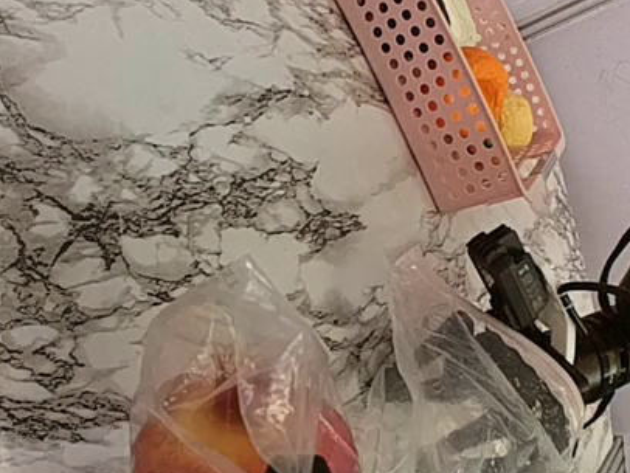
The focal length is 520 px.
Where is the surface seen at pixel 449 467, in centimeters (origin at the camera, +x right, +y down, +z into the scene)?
(7.5, 13.0, 26.8)

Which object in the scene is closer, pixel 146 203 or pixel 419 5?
pixel 146 203

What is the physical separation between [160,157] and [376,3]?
236mm

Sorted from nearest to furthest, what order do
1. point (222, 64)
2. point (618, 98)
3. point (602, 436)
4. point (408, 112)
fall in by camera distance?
point (222, 64)
point (408, 112)
point (602, 436)
point (618, 98)

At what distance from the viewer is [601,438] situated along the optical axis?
670 mm

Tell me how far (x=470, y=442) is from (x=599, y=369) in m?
0.10

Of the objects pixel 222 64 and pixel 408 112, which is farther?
pixel 408 112

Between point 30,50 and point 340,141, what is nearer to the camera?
point 30,50

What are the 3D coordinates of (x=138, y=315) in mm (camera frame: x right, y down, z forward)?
(-81, 37, 231)

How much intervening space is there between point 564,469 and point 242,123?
280 millimetres

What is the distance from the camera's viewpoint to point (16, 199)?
0.20 m

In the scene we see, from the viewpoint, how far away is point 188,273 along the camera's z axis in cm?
25.6

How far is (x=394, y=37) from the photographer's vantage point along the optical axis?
0.40 m

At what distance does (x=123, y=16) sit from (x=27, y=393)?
0.662ft

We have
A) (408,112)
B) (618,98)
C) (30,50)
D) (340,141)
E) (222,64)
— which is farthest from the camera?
(618,98)

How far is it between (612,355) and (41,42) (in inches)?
14.81

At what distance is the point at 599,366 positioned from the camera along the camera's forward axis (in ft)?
0.96

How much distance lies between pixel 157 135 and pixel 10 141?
0.263 feet

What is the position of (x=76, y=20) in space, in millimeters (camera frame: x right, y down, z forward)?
(-124, -112, 238)

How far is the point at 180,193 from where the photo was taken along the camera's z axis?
0.26m

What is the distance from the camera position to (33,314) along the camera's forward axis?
195 mm

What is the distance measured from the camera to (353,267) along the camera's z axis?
34.7cm

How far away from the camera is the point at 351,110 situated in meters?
0.39
